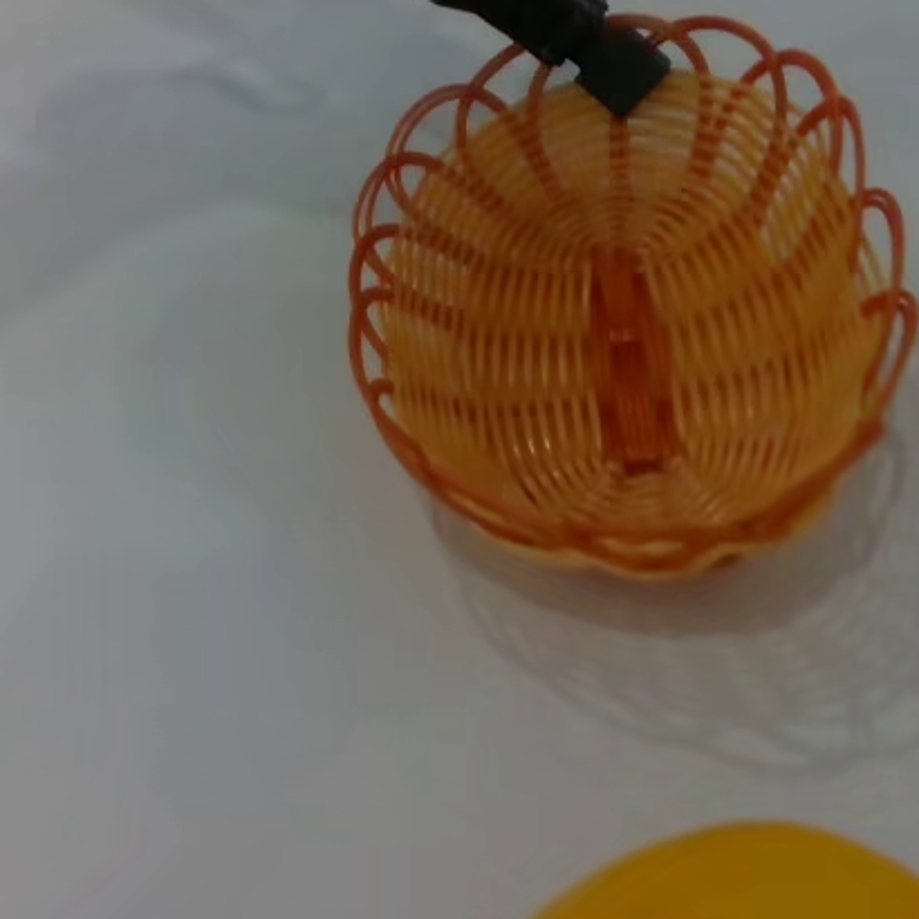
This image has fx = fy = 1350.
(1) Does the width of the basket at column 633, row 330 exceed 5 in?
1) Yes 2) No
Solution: 1)
